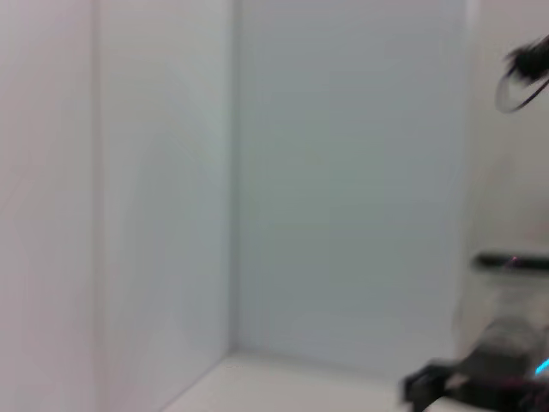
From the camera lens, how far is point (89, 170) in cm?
66.5

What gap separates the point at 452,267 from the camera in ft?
2.942

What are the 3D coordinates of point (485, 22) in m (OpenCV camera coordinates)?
(0.501, -0.431, 1.223)

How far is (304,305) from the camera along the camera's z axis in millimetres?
999

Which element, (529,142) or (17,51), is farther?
(529,142)

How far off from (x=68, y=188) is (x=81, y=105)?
0.105 metres

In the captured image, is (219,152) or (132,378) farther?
(219,152)

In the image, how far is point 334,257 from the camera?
3.162 feet

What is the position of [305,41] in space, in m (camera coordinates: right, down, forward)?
(0.067, -0.302, 0.949)

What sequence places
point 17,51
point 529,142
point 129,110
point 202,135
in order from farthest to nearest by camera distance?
point 529,142 > point 202,135 > point 129,110 > point 17,51

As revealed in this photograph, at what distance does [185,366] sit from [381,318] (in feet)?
1.164

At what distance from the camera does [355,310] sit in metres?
0.959

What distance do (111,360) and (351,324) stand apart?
0.440 metres

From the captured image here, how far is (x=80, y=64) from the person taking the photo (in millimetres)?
643

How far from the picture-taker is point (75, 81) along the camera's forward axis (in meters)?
0.637

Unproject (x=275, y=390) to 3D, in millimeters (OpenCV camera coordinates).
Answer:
(12, 314, 907)

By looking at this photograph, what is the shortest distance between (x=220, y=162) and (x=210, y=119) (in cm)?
8.5

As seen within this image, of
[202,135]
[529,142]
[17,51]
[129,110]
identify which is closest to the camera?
[17,51]

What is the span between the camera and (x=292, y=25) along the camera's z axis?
3.151 ft

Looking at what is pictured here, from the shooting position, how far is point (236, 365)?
101.0 centimetres

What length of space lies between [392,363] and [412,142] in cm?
39.6

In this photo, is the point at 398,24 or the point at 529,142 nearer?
the point at 398,24

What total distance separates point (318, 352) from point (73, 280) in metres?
0.519
